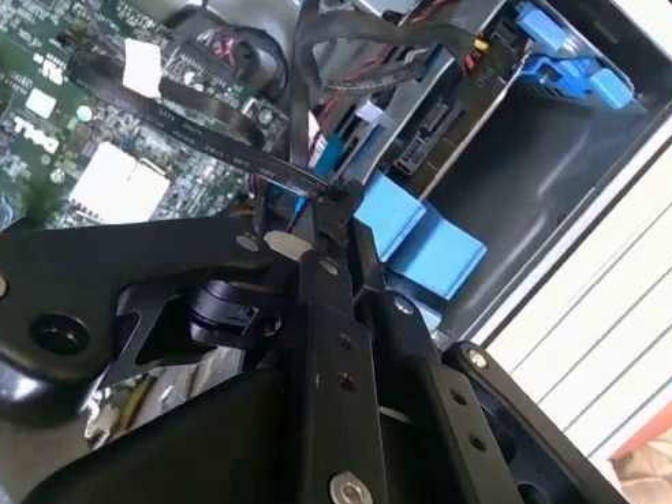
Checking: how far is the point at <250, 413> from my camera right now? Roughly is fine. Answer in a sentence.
From where the picture was taken, the point at <250, 413> is about 8 centimetres away.

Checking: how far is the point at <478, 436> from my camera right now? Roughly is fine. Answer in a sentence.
From where the picture was taken, the point at <478, 436> is about 8 centimetres away.

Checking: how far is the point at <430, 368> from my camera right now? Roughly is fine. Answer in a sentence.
From where the picture was taken, the point at <430, 368> is about 10 centimetres away.

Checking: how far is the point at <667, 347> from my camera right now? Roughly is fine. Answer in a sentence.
From where the picture was taken, the point at <667, 347> is about 43 centimetres away.

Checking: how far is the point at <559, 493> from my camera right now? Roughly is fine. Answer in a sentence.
From where the picture was taken, the point at <559, 493> is about 9 centimetres away.

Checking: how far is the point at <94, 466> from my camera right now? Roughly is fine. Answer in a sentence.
From where the picture was taken, the point at <94, 466> is about 6 centimetres away.

